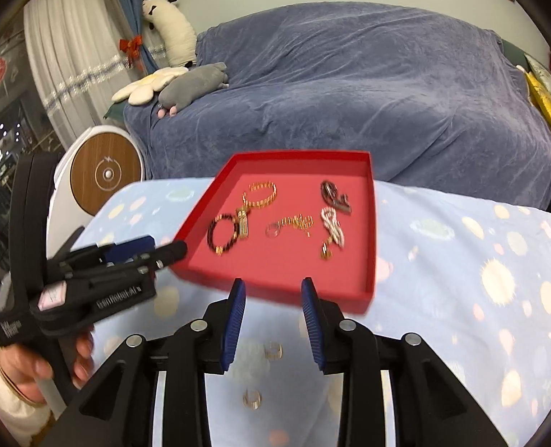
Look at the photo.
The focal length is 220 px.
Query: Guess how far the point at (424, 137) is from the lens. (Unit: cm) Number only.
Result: 58.0
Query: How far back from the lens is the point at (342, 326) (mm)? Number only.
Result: 76
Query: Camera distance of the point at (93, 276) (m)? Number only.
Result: 0.097
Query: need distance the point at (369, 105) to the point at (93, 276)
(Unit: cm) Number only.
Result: 80.5
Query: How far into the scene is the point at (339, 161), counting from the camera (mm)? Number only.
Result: 343
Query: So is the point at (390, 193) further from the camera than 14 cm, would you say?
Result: Yes
